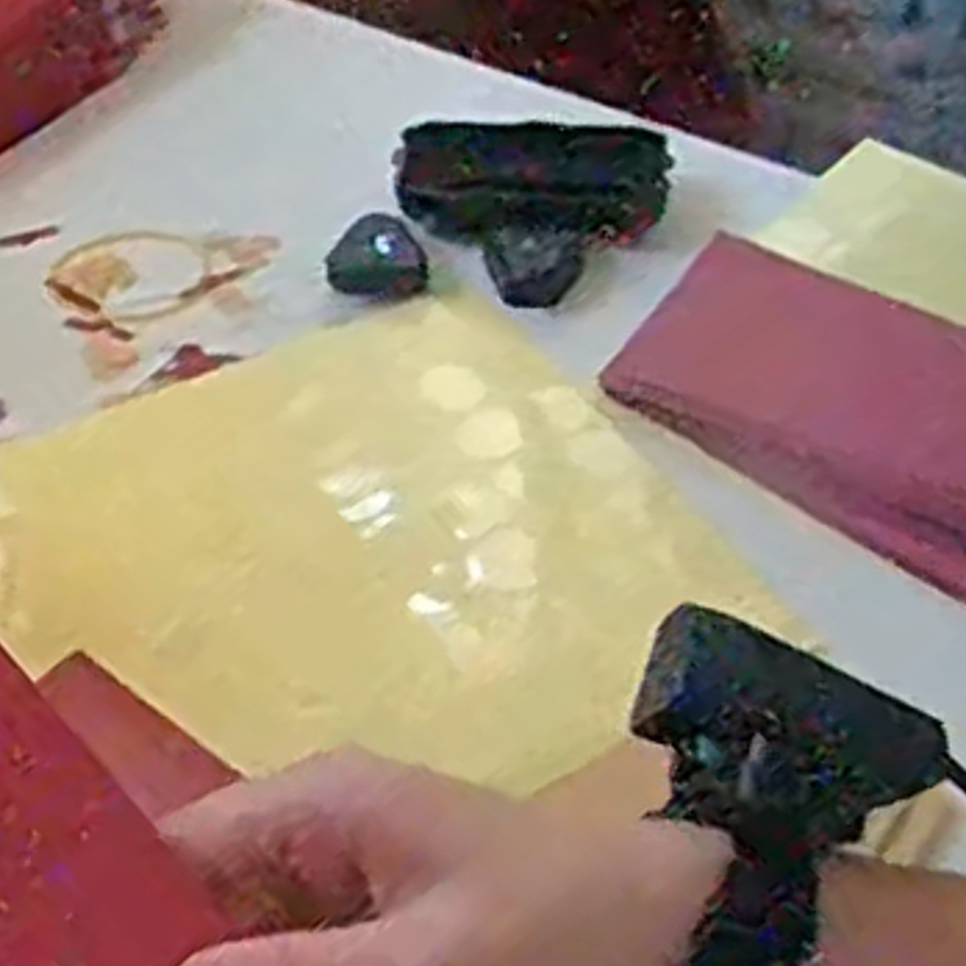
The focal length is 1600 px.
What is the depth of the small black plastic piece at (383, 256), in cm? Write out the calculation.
Edges: (324, 262), (428, 262)
Actual span ≈ 4.1 cm
Span in pixels = 428 - 324 = 104 px
Distance = focal length * actual span / span in pixels = 1600 * 4.1 / 104 = 63.1 cm
